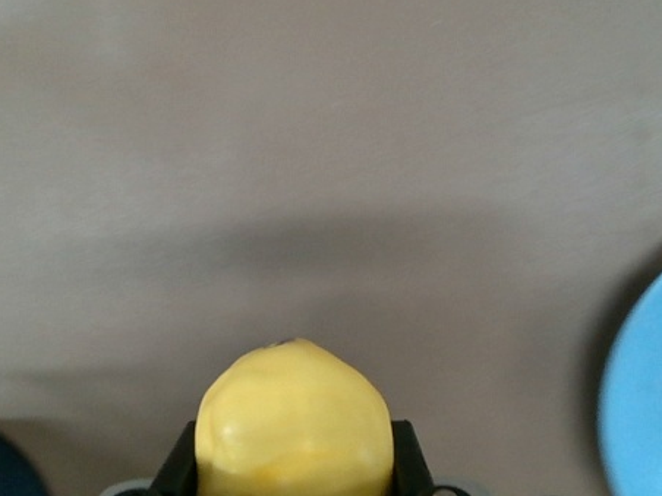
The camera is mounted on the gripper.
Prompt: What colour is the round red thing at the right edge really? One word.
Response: Blue

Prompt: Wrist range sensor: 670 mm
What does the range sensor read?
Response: The range sensor reads 670 mm.

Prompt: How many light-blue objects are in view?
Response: There is one light-blue object.

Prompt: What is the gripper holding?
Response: A rounded yellow object

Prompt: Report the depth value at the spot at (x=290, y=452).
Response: 13.2 centimeters

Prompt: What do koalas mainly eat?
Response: Koalas mainly eat eucalyptus leaves.

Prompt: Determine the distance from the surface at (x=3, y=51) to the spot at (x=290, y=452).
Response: 32.8 centimeters

